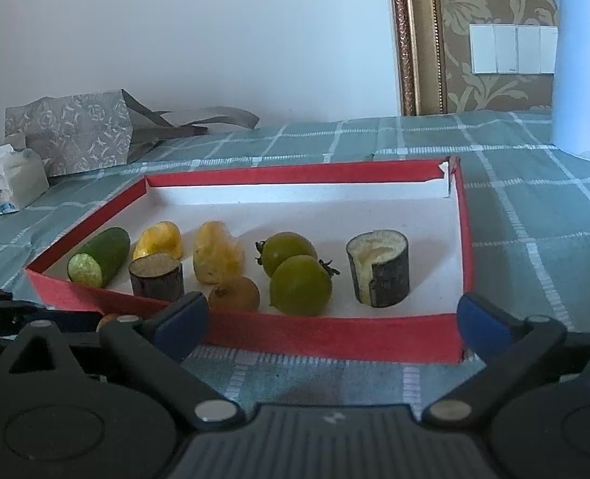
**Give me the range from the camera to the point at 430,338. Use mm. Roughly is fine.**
176

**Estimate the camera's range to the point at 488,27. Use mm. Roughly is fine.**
561

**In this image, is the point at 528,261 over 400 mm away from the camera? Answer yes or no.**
No.

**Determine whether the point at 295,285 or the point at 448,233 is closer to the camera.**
point at 295,285

